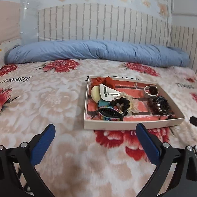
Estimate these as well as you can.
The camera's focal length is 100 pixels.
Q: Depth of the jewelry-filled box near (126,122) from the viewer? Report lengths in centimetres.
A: 20.9 centimetres
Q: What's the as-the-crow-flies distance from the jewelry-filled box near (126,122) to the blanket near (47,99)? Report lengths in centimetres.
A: 25.6 centimetres
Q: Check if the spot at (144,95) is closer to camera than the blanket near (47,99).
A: nope
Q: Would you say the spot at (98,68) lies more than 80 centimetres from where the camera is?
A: nope
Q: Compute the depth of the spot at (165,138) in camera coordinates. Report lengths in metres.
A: 0.209 metres
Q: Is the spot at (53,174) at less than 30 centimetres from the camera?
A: yep
